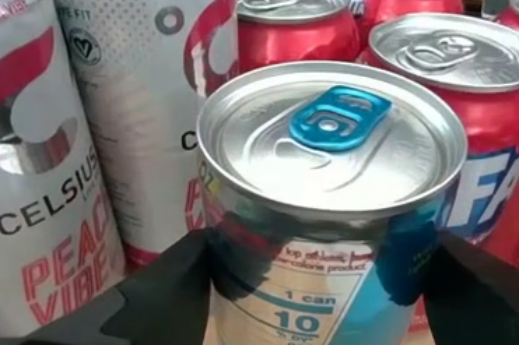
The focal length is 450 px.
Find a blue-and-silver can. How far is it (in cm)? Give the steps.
Position in the image: (333, 144)
Edges: (210, 239), (435, 236)
Size in the image = sqrt((435 - 210)**2 + (239 - 236)**2) = 225 px
Actual size ~ 4.1 cm
Depth = focal length * actual size / size in the image = 450 * 4.1 / 225 = 8.2 cm
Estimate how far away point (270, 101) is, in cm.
9.3
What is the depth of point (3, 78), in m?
0.10
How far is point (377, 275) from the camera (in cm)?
7.8
